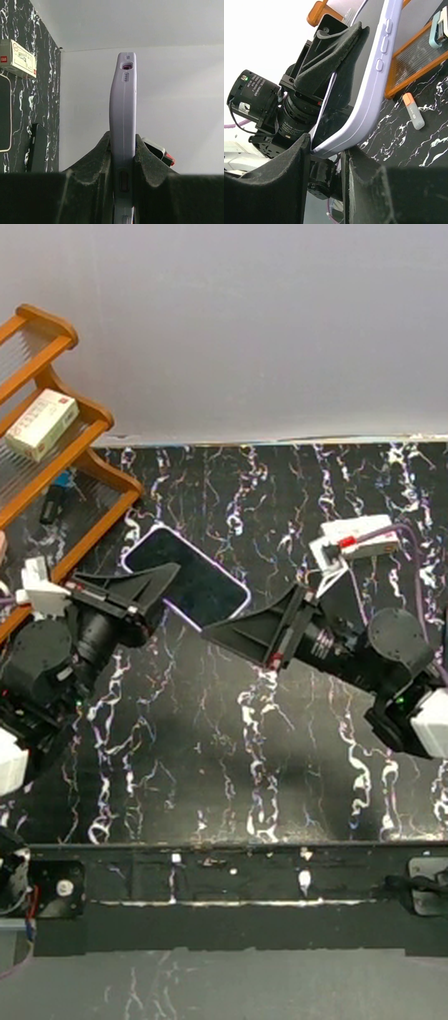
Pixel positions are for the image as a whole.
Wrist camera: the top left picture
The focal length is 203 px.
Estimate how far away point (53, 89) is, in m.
0.730
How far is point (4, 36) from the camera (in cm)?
43.5
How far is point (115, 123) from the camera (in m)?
0.098
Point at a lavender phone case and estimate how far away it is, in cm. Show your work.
Position in the image: (122, 116)
Endpoints: (110, 137), (135, 138)
Span in the image = sqrt((135 - 110)^2 + (138 - 137)^2) = 25 px
Physical span ≈ 1.2 cm
Depth = focal length * physical span / span in the image = 203 * 1.2 / 25 = 9.7 cm
